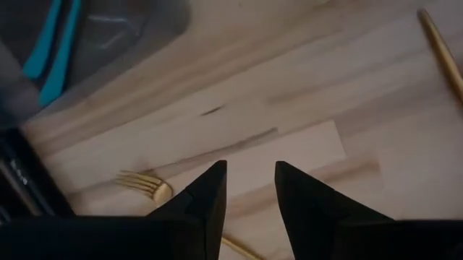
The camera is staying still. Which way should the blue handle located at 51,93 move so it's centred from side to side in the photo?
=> right
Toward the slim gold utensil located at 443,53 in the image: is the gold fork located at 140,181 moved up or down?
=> up
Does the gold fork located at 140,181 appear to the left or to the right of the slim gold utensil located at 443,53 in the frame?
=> left
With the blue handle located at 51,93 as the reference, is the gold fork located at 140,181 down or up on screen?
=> down
